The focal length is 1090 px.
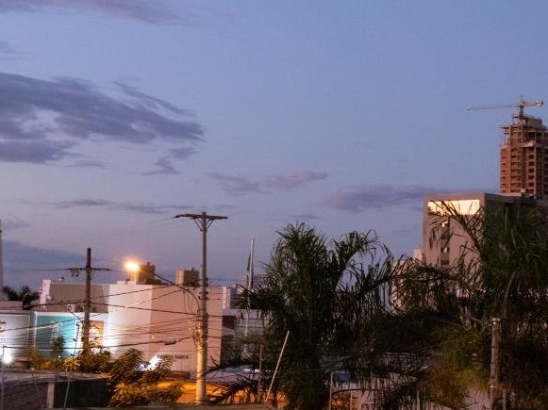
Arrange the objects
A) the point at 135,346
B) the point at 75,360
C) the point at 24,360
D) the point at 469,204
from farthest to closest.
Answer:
the point at 135,346
the point at 24,360
the point at 75,360
the point at 469,204

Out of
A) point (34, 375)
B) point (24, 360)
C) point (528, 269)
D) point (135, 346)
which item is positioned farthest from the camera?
point (135, 346)

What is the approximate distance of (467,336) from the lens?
18.5 m

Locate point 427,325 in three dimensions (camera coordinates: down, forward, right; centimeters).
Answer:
(217, 1963, 276)

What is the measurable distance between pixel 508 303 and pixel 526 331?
56 centimetres

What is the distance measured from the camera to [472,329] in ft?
61.6

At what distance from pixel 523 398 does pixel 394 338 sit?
2.57 metres

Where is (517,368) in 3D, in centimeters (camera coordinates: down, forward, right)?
(273, 1825, 406)

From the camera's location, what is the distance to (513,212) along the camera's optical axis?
19.3m

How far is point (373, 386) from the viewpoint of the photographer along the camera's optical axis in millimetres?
20358

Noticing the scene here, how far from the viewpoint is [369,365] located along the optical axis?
2012cm

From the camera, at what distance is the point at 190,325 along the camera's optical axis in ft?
240

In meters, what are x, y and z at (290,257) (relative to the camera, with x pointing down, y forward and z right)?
(1.00, 20.68, 0.30)

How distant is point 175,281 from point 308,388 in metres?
54.0

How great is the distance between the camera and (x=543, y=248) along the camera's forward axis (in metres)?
18.4

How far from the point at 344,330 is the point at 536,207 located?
427 cm

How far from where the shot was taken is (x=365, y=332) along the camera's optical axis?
20.3 meters

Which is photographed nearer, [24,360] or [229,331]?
[24,360]

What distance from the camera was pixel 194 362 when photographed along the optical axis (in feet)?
231

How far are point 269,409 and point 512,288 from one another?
467 cm

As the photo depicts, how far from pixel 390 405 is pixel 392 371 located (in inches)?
24.5

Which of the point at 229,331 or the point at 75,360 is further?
the point at 229,331

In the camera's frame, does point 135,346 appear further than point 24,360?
Yes
